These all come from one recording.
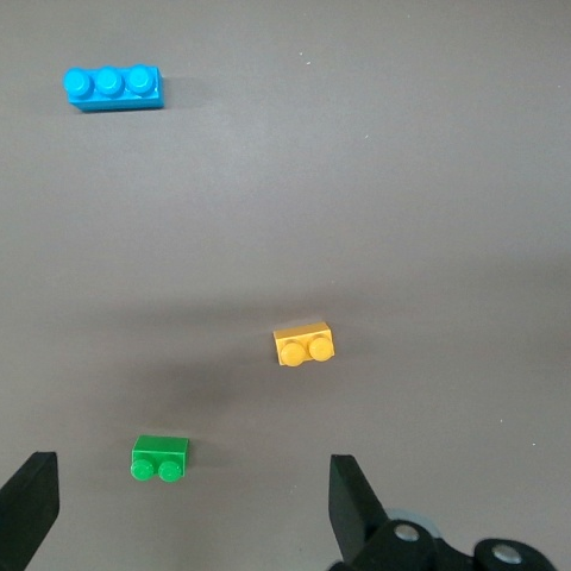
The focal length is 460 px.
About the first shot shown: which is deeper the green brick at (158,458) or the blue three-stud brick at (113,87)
the green brick
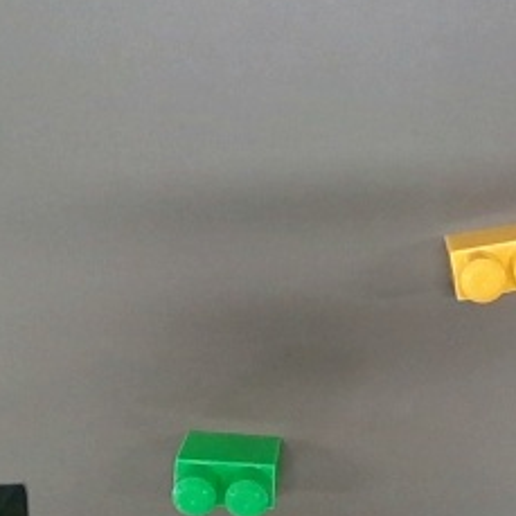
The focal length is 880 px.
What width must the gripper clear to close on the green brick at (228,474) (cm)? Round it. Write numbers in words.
six centimetres
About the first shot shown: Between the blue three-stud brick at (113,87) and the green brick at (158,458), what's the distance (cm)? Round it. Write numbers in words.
forty-one centimetres
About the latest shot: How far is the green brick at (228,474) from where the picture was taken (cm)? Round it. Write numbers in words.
fifty-four centimetres
